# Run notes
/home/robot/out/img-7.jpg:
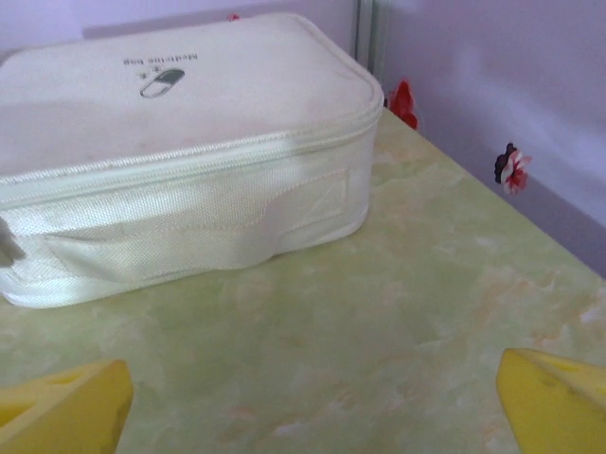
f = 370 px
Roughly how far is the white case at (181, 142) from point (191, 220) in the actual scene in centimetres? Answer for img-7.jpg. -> 4.3
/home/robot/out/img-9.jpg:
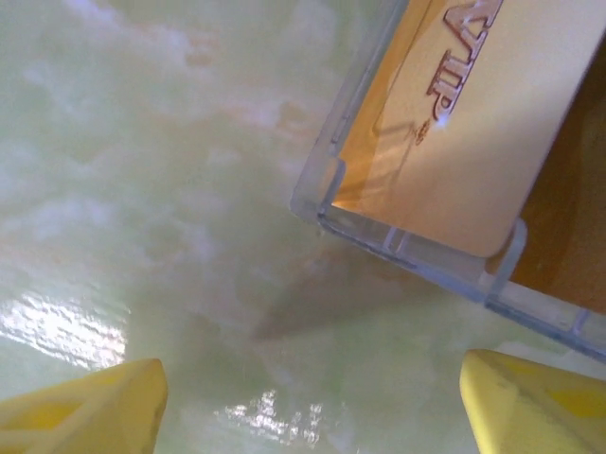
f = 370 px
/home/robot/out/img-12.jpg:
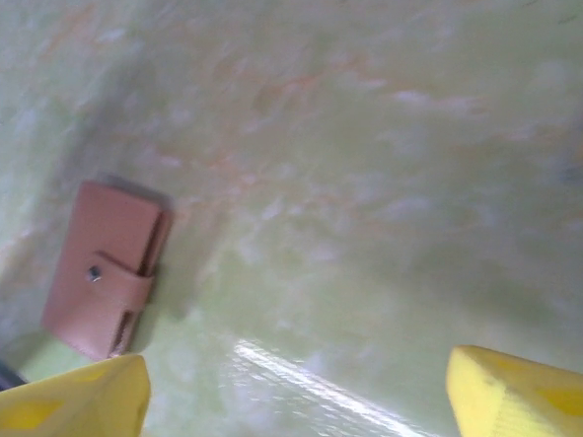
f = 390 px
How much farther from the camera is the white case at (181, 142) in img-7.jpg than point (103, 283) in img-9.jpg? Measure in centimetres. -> 8.2
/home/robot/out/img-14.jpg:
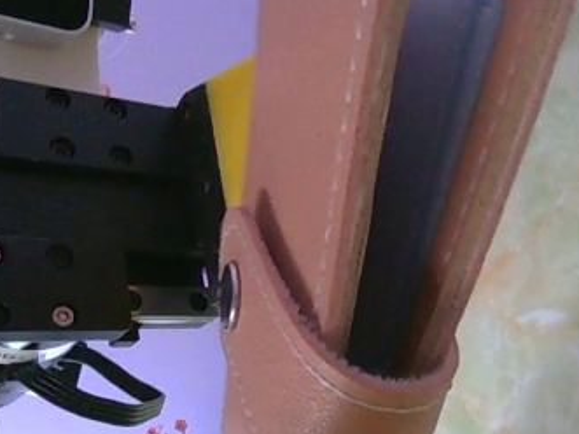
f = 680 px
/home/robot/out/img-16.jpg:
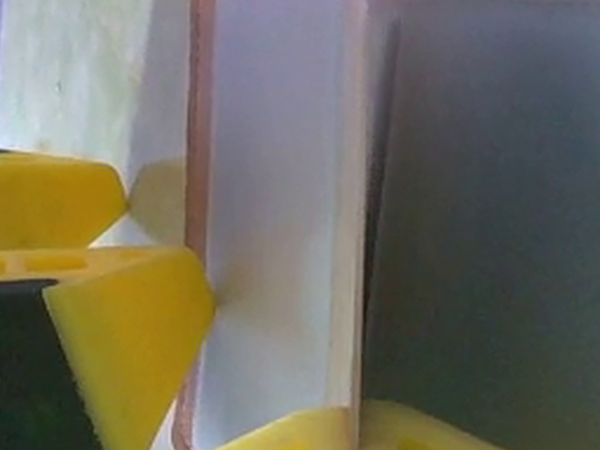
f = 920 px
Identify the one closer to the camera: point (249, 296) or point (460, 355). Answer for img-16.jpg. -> point (460, 355)
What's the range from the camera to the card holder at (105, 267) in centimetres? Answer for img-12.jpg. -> 23.9
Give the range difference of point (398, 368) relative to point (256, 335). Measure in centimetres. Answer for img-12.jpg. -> -3.2
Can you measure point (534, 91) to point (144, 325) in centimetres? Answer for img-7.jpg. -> 34.1
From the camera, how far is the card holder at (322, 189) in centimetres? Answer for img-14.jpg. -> 7.4
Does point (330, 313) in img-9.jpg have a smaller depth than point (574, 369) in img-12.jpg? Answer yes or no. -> yes
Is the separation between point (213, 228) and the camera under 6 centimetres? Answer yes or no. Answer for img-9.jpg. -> no
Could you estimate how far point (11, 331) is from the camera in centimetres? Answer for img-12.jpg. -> 30.3
